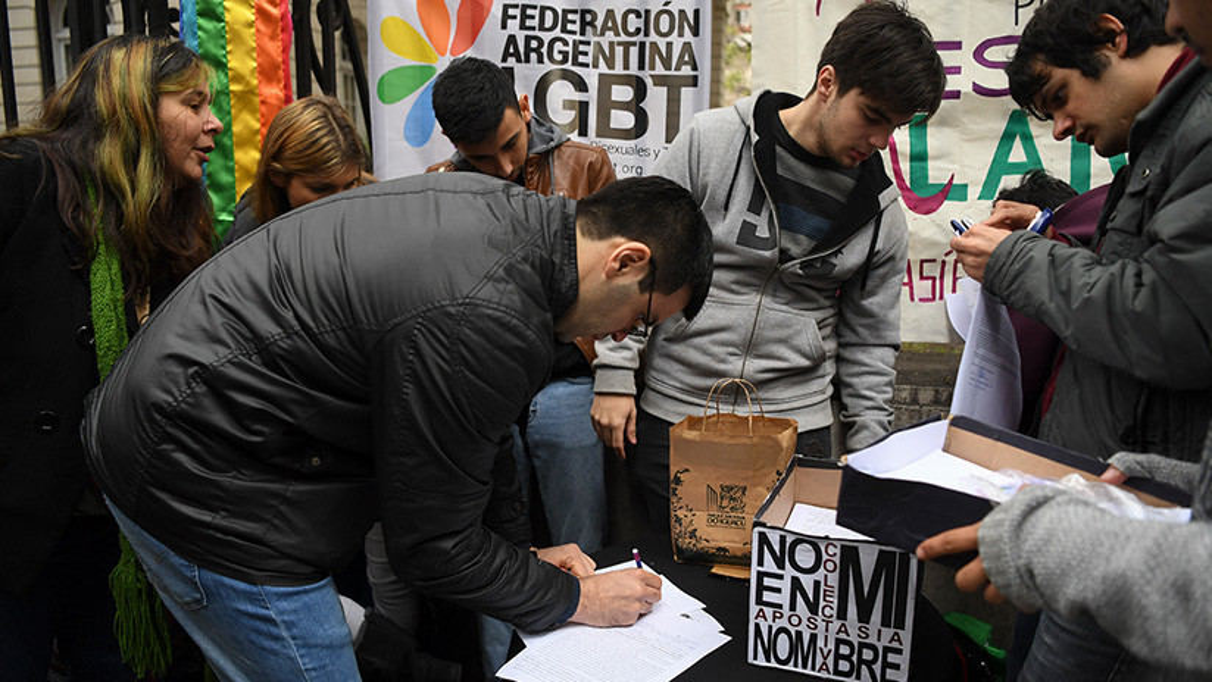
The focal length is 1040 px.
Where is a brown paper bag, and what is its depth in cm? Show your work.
Pixel: (724, 476)
Edge pixels: (696, 562), (752, 384)
Apparent size = √((752 − 696)² + (562 − 384)²) = 187 px
Real size ≈ 24.7 cm
Distance = focal length × real size ÷ apparent size = 1040 × 24.7 ÷ 187 = 137.4 cm
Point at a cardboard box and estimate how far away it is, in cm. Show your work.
Pixel: (955, 507)
Edge pixels: (840, 496), (1184, 493)
Apparent size = √((1184 − 840)² + (496 − 493)²) = 344 px
Real size ≈ 34.7 cm
Distance = focal length × real size ÷ apparent size = 1040 × 34.7 ÷ 344 = 104.9 cm
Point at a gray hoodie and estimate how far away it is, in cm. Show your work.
Pixel: (774, 296)
Edge pixels: (739, 102), (803, 428)
Apparent size = √((803 − 739)² + (428 − 102)²) = 332 px
Real size ≈ 53.4 cm
Distance = focal length × real size ÷ apparent size = 1040 × 53.4 ÷ 332 = 167.3 cm
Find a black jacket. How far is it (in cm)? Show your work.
Pixel: (349, 390)
Edge pixels: (128, 513), (574, 266)
Apparent size = √((574 − 128)² + (513 − 266)²) = 510 px
Real size ≈ 56.9 cm
Distance = focal length × real size ÷ apparent size = 1040 × 56.9 ÷ 510 = 116.0 cm
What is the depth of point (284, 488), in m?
1.191
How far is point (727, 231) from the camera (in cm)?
164.0
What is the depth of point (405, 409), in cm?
110.5
